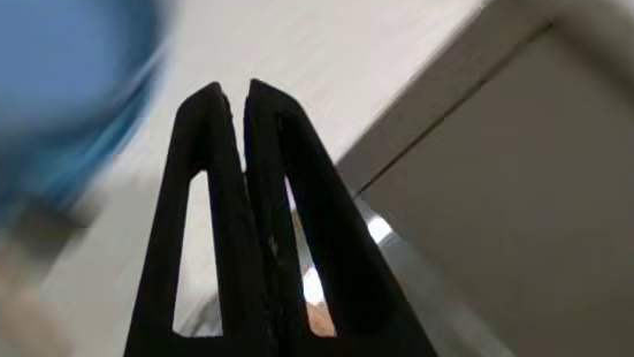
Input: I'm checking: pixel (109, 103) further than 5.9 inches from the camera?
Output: Yep.
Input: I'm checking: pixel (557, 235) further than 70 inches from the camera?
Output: Nope.
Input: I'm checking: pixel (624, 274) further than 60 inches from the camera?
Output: Nope.
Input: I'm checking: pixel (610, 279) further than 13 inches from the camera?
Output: Yep.
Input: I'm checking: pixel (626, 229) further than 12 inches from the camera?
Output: Yep.
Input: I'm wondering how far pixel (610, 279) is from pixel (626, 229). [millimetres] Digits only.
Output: 68
